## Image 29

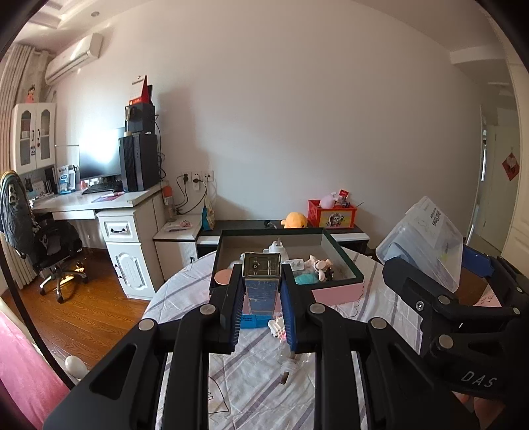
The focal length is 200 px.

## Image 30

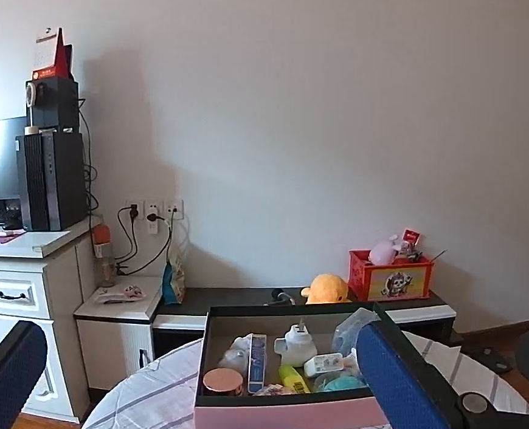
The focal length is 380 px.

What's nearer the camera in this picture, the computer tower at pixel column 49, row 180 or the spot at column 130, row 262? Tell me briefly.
The nearer one is the computer tower at pixel column 49, row 180.
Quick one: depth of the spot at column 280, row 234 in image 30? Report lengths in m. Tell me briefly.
1.59 metres from the camera.
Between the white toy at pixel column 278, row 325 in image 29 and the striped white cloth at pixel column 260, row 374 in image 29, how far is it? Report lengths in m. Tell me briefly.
roughly 0.08 metres
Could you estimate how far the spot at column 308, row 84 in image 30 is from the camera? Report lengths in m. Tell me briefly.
Close to 1.51 metres.
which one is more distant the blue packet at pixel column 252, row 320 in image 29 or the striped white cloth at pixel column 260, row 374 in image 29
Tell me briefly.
It would be the blue packet.
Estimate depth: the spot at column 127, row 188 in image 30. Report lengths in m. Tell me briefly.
1.52 metres, roughly.
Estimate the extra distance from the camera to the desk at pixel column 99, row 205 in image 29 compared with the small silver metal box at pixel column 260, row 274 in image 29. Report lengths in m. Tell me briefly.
About 0.83 metres further away.
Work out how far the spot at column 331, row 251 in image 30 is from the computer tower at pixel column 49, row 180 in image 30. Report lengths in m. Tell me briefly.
I'd say 1.17 metres.
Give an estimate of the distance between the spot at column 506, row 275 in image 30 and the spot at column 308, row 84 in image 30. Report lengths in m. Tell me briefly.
About 1.46 metres, straight-line.
